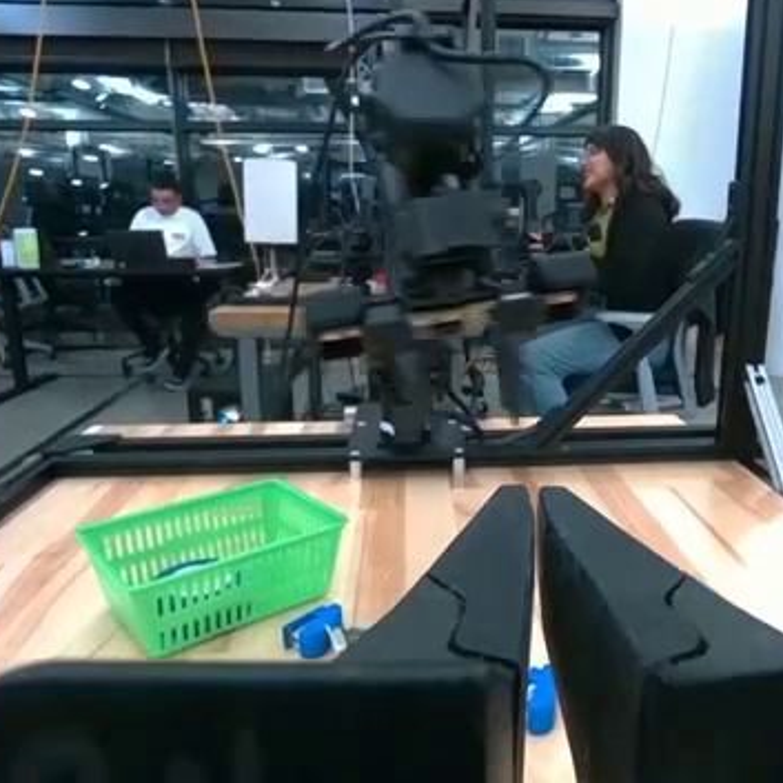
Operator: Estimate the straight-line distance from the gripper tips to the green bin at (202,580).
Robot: Around 39 centimetres, I'd say.
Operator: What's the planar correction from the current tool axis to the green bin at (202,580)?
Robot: It's 18 centimetres to the left and 20 centimetres down.
